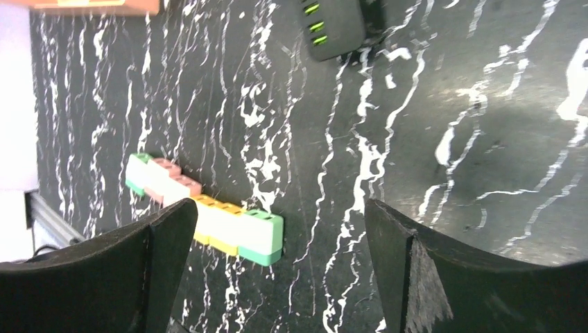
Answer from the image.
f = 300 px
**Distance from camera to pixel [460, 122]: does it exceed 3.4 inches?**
Yes

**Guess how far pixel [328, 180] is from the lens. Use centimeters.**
About 27.1 centimeters

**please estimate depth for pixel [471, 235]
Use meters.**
About 0.215 meters

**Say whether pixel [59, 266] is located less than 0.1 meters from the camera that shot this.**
Yes

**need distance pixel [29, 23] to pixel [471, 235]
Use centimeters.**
About 79.2 centimeters

